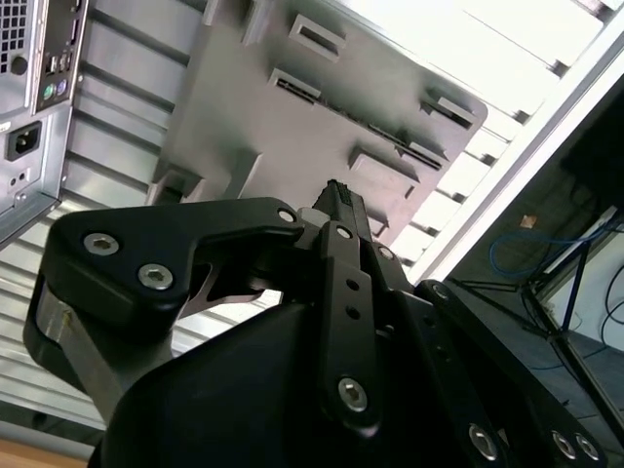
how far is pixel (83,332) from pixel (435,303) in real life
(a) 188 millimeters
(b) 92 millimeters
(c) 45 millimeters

b

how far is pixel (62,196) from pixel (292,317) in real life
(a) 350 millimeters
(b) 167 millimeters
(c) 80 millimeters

a

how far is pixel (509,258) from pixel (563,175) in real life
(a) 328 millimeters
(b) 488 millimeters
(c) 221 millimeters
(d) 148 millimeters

a

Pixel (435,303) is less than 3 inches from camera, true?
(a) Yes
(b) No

b

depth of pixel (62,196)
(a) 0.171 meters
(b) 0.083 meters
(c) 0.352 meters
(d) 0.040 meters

c

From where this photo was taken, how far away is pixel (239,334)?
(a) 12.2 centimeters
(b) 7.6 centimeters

b

